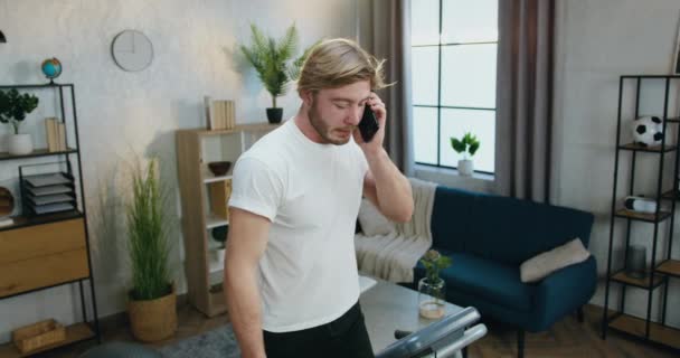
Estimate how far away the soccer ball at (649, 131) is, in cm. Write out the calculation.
Endpoints: (632, 131), (663, 131)
Physical span ~ 17.8 cm
Span in the image = 663 - 632 = 31 px
Focal length ~ 590 px
Depth = focal length * physical span / span in the image = 590 * 17.8 / 31 = 338.8 cm
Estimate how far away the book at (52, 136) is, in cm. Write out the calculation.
Endpoints: (51, 117), (53, 152)
Physical span ~ 20.1 cm
Span in the image = sqrt((53 - 51)**2 + (152 - 117)**2) = 35 px
Depth = focal length * physical span / span in the image = 590 * 20.1 / 35 = 338.8 cm
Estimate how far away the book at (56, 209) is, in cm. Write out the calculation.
Endpoints: (33, 211), (74, 205)
Physical span ~ 23.6 cm
Span in the image = sqrt((74 - 33)**2 + (211 - 205)**2) = 41 px
Depth = focal length * physical span / span in the image = 590 * 23.6 / 41 = 339.6 cm
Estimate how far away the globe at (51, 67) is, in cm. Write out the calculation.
Endpoints: (51, 57), (51, 80)
Physical span ~ 12.8 cm
Span in the image = 80 - 57 = 23 px
Depth = focal length * physical span / span in the image = 590 * 12.8 / 23 = 328.3 cm
